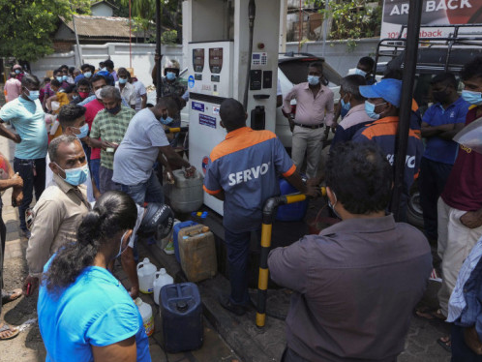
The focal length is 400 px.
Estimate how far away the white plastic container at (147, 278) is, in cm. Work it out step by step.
Opposite edges: (147, 257), (147, 293)
Physical span ≈ 37.1 cm
Span in the image = 293 - 257 = 36 px
Depth = focal length * physical span / span in the image = 400 * 37.1 / 36 = 412.2 cm
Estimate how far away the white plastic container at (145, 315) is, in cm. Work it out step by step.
Opposite edges: (136, 297), (150, 335)
Physical span ≈ 34.6 cm
Span in the image = sqrt((150 - 136)^2 + (335 - 297)^2) = 40 px
Depth = focal length * physical span / span in the image = 400 * 34.6 / 40 = 346.0 cm
